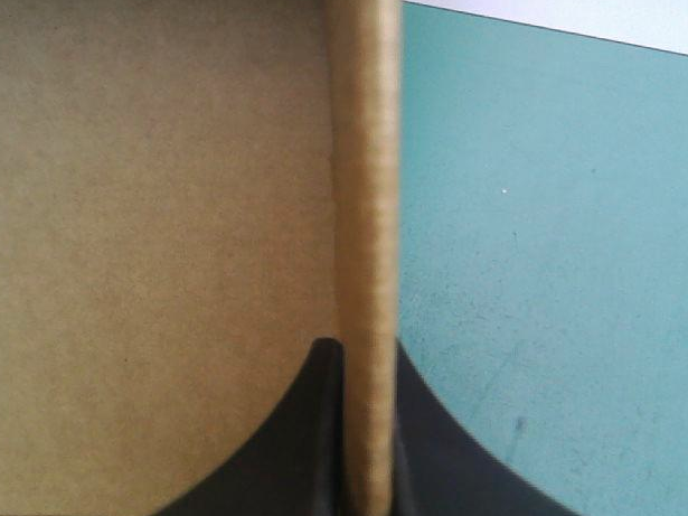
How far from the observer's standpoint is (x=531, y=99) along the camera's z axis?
49.7cm

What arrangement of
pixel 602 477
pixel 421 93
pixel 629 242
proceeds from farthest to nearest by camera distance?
pixel 421 93 > pixel 629 242 > pixel 602 477

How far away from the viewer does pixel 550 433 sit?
0.397 metres

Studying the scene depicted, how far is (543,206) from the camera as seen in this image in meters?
0.458

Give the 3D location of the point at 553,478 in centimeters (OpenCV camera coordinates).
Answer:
(14.3, 15.0, 38.7)

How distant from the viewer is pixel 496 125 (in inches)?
19.34

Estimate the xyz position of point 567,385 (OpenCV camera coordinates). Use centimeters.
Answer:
(16.2, 9.2, 40.7)

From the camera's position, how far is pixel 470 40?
1.736 feet

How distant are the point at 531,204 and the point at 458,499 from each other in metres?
0.426

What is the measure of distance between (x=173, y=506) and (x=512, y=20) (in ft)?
1.855

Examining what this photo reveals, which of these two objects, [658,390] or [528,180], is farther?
[528,180]

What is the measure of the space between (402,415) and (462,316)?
1.172 feet

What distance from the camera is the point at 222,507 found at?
0.210ft

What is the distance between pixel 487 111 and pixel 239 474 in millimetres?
477

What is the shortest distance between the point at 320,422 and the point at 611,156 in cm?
45.9

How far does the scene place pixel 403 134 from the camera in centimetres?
50.1

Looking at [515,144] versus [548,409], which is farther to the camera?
[515,144]

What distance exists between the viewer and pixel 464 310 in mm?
435

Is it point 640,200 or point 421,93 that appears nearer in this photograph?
point 640,200

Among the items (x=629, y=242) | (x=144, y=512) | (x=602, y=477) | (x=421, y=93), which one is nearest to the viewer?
(x=144, y=512)

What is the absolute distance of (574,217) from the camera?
1.480 ft

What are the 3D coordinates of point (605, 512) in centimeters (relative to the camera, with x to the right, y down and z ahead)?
(17.3, 16.7, 37.5)

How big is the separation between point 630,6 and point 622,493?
42.8 centimetres
